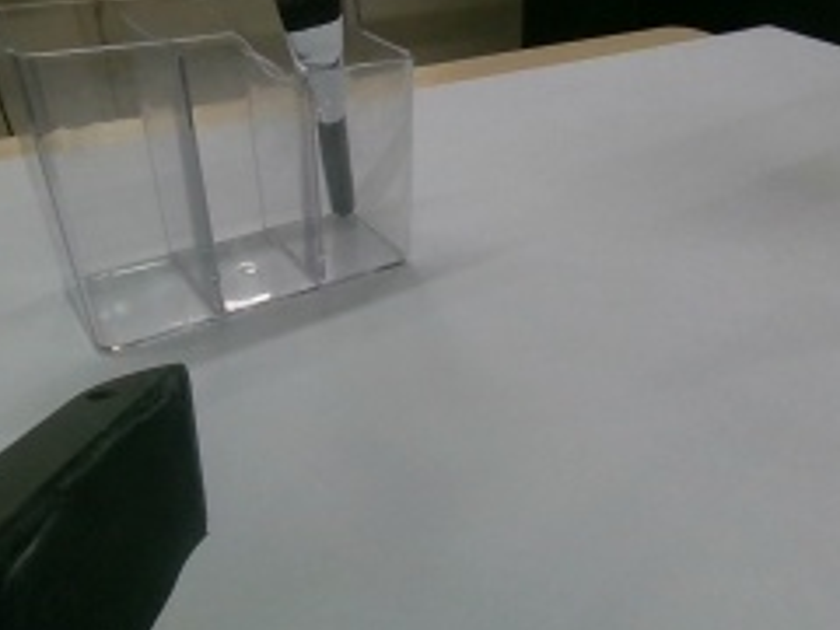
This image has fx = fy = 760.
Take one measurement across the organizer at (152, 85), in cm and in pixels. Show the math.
Physical size ≈ 12.8 cm
Edge pixels: (35, 184), (412, 77)
Size in pixels = √((412 − 35)² + (184 − 77)²) = 392 px
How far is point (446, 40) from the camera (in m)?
1.844
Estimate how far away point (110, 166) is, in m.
0.228
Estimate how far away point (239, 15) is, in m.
0.283
